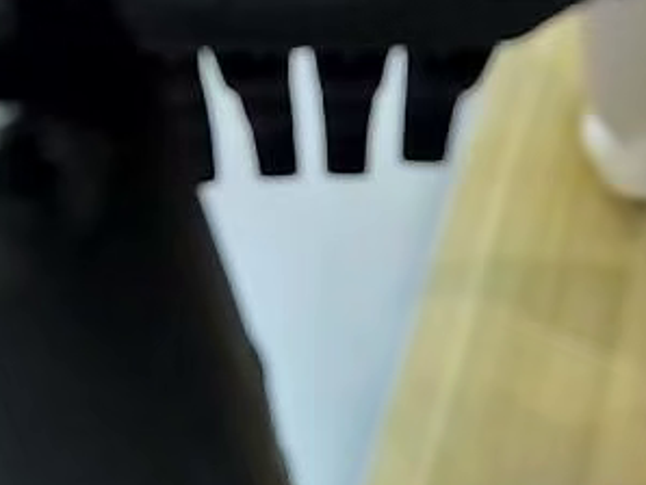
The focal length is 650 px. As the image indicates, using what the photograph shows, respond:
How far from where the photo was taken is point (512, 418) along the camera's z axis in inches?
10.52

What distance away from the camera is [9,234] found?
6.3cm

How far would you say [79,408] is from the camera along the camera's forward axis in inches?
2.98

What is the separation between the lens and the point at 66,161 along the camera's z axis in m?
0.063

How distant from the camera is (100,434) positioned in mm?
79

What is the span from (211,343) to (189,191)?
0.019 m

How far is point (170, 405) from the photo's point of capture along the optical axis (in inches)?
3.21

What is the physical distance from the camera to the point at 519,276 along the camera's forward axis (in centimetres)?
28.0

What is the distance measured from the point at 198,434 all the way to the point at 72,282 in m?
0.028

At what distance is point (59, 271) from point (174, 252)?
0.042 ft

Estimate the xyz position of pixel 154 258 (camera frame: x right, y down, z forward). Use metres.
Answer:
(-0.019, 0.002, 0.074)

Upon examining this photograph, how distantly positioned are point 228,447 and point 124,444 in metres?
0.014

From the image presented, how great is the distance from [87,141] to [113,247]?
1.2 cm

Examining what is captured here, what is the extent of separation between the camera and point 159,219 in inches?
2.88

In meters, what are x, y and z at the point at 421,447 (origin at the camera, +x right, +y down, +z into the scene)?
(0.040, 0.081, 0.273)

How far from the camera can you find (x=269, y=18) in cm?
5.8

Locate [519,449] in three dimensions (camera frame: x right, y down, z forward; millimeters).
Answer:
(77, 80, 264)
